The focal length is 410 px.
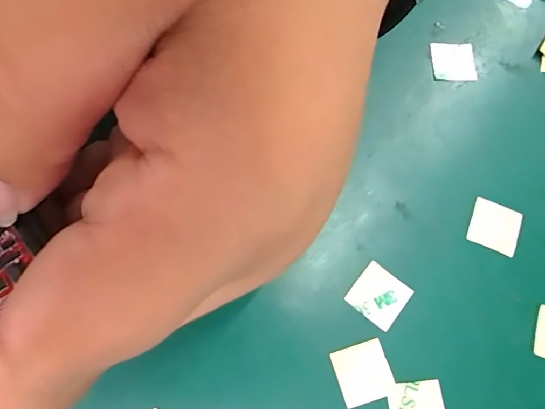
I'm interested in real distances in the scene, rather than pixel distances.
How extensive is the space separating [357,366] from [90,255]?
0.089 m

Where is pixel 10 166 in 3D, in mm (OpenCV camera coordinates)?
(-46, -7, 70)

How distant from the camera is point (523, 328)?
0.130 metres

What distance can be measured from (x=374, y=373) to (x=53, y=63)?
4.38 inches

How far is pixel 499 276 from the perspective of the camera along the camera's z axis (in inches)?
5.21

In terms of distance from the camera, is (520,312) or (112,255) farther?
(520,312)

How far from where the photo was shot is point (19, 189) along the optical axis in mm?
77

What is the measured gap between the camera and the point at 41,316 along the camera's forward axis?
59mm

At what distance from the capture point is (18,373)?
0.197 feet

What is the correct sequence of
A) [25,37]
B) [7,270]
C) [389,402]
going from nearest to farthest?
[25,37], [7,270], [389,402]

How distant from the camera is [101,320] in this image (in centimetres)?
5.9

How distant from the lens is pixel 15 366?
6.0 cm

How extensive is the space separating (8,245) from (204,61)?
0.202 feet

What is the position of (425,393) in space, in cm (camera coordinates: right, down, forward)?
(4.4, 5.4, 12.1)

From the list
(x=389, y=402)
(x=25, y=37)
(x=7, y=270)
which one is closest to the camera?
(x=25, y=37)

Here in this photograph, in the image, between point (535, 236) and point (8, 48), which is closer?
point (8, 48)

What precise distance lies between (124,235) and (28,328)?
0.020 metres

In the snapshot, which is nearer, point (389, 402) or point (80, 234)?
point (80, 234)

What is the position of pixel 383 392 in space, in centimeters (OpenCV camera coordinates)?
(3.1, 5.4, 12.0)

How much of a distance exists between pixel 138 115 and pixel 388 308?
0.312ft

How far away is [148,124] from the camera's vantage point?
0.061 m

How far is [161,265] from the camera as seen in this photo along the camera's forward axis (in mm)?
59
